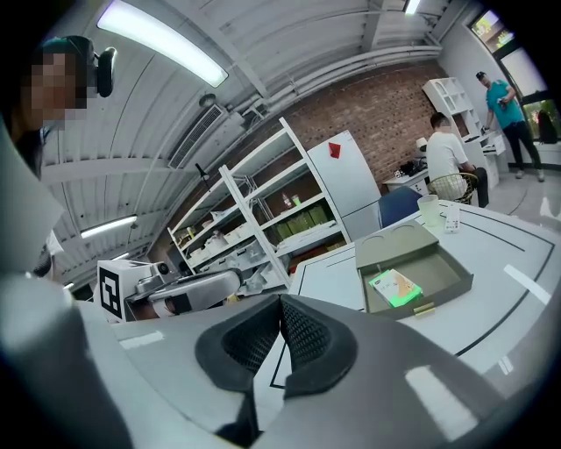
Give me the depth of pixel <372, 260>. (in m) Round it. Leave out the unit.
Answer:
0.3
Distance of pixel <232, 146> from the lens (m)? Round it. Leave out the unit.
Answer:
2.0
If I'm looking through this camera, how far away is pixel <348, 288> (m)? Round it. Leave out the unit.
Answer:
0.4
Can you tell if pixel <332, 307> is closer to the camera than pixel <169, 243>?
Answer:
Yes
What is the distance between the camera and pixel <237, 198> (m)? Round it. Leave out the unit.
Answer:
1.7
Compute the depth of pixel <287, 153> in camera coordinates. (in m) Round it. Leave out the unit.
Answer:
1.9
For the log: distance between pixel <232, 146> and pixel <372, 260> (m)? Round it. Leave out the unit.
Answer:
2.5
Pixel <237, 198> to pixel <169, 243>, how far (m)? Round it. Leave out the unit.
Answer:
3.6
